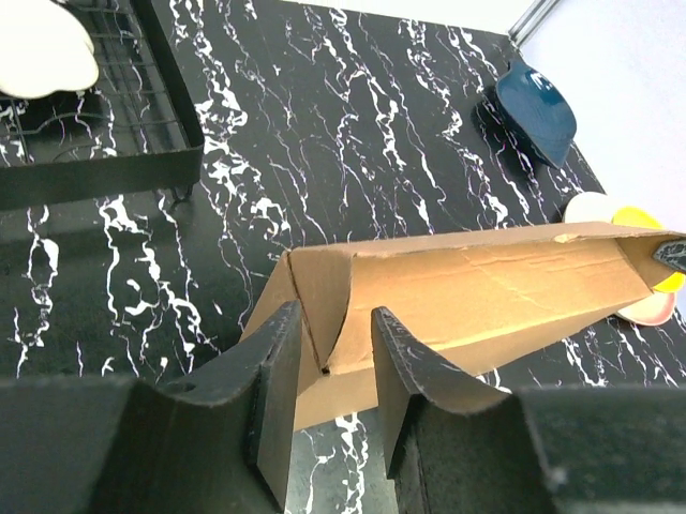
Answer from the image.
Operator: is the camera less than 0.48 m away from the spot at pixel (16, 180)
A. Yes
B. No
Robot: A
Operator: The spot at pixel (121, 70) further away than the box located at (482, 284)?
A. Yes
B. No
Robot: A
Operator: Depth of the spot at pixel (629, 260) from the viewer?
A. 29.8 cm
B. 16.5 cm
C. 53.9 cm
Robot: A
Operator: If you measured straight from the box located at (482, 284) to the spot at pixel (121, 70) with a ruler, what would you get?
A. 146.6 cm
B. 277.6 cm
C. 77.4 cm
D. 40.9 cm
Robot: D
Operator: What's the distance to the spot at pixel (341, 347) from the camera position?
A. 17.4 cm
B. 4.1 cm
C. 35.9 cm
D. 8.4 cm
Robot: A
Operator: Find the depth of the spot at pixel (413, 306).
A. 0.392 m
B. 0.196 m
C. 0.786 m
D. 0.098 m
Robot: B
